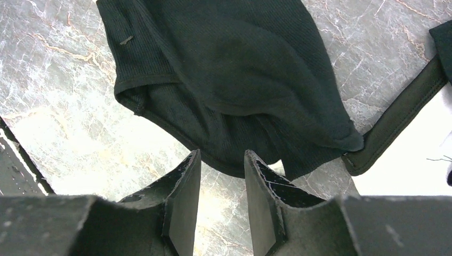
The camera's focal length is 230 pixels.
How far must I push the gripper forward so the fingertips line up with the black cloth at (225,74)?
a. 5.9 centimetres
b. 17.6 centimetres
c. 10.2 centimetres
a
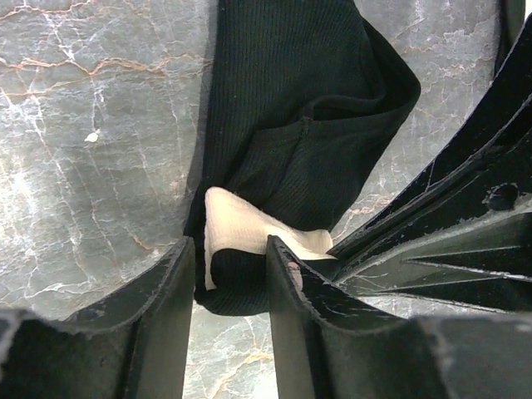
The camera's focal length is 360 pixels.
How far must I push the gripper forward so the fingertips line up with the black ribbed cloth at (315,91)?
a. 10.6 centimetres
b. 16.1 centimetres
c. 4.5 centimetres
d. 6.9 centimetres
d
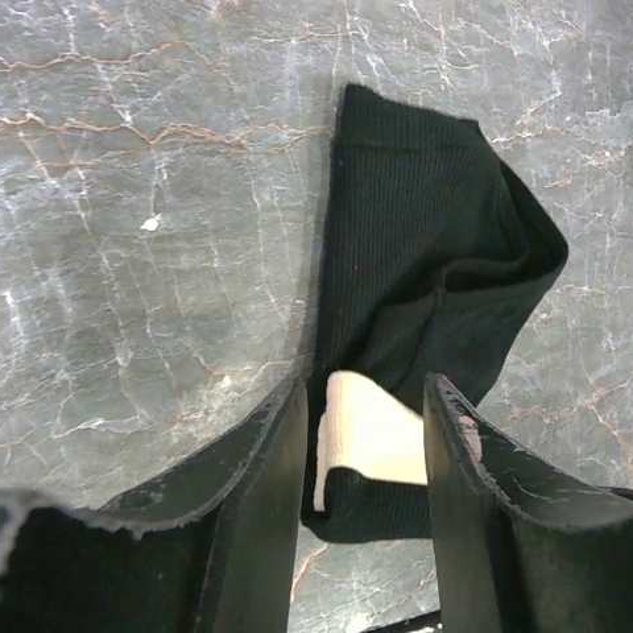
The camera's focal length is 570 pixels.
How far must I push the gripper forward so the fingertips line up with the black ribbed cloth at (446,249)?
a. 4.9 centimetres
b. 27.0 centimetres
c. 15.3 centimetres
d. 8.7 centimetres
d
